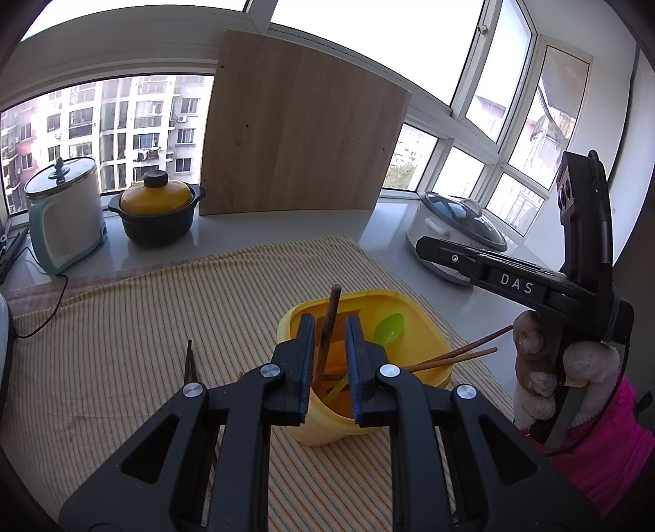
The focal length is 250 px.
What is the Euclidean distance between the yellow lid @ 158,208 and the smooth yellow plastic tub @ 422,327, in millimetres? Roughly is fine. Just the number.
428
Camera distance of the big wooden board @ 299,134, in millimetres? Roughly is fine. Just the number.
540
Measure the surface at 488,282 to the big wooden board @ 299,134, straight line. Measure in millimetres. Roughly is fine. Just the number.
536
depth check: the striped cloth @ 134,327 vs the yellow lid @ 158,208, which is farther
yellow lid
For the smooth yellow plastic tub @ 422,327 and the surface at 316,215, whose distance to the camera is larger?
surface at 316,215
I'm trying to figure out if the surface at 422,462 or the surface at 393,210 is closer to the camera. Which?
surface at 422,462
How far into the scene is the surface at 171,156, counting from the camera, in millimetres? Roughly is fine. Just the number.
487
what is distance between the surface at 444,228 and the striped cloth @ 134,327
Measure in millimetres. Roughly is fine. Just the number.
603
